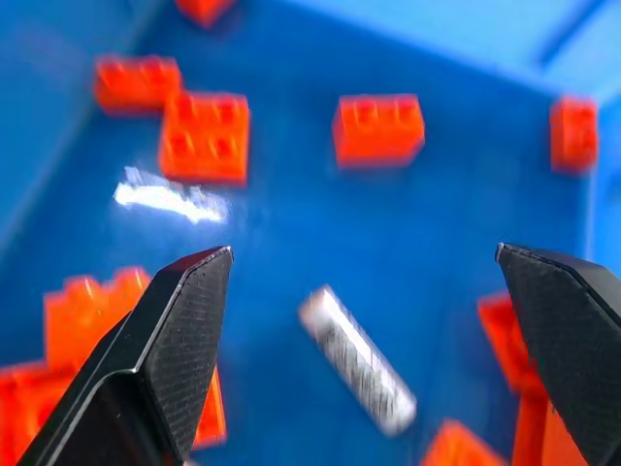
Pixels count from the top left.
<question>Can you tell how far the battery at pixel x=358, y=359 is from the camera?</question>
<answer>approximately 14.0 cm</answer>
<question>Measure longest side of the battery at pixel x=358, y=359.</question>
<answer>approximately 5.9 cm</answer>
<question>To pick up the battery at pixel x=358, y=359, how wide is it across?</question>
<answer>approximately 1.7 cm</answer>
